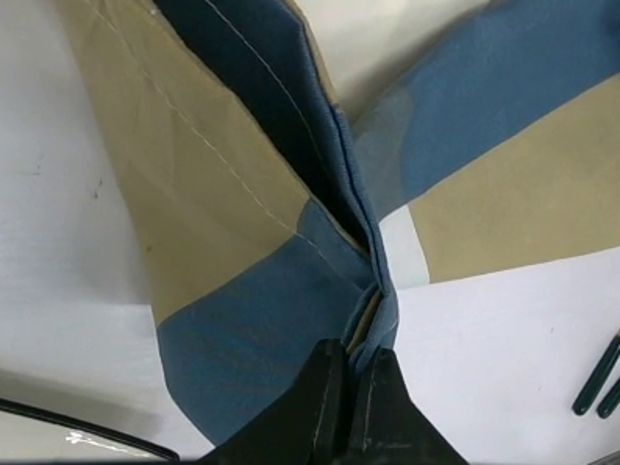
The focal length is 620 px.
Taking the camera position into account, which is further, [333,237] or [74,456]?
[74,456]

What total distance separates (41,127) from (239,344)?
9.4cm

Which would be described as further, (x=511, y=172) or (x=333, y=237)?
(x=511, y=172)

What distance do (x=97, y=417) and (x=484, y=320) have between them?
0.793 ft

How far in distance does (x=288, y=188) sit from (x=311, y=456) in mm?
100

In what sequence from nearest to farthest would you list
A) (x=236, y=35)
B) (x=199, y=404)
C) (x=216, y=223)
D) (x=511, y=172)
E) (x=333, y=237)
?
(x=333, y=237)
(x=236, y=35)
(x=216, y=223)
(x=199, y=404)
(x=511, y=172)

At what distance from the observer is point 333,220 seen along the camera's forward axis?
16.0cm

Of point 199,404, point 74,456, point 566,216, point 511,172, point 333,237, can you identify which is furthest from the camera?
point 566,216

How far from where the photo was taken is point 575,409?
0.53 m

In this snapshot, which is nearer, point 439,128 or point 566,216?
point 439,128

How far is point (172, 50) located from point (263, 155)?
4.0 cm

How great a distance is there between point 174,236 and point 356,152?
0.291 ft

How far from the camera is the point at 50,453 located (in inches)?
10.21

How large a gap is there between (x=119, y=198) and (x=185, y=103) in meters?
0.06

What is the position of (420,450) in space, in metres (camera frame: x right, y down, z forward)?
(0.015, 0.029, 0.080)

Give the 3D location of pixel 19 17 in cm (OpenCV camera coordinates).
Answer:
(-8.3, -6.1, 19.3)

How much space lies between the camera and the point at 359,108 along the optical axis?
26.5cm

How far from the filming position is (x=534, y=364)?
1.493ft

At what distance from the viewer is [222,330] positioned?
21.7cm

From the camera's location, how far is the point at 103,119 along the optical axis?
8.37 inches

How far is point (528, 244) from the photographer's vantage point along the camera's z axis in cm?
34.6

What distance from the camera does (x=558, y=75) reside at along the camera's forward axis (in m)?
0.32

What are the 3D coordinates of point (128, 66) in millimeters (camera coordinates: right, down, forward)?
(-54, -49, 196)
